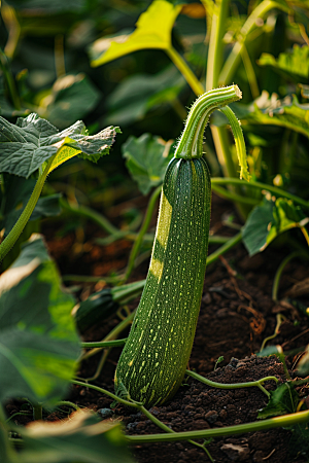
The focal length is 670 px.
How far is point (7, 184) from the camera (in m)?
0.611
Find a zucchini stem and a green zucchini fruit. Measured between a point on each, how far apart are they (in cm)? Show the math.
Zucchini stem: at (202, 118), depth ≈ 49.7 cm
Green zucchini fruit: at (173, 271), depth ≈ 50.6 cm
Offset in the image plane ≈ 11.6 cm
Depth offset = 50.6 − 49.7 = 0.9 cm
Total distance = √(offset in the image plane² + depth offset²) = √(11.6² + 0.9²) = 11.6 cm
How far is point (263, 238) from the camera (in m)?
0.612
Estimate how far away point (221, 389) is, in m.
0.520
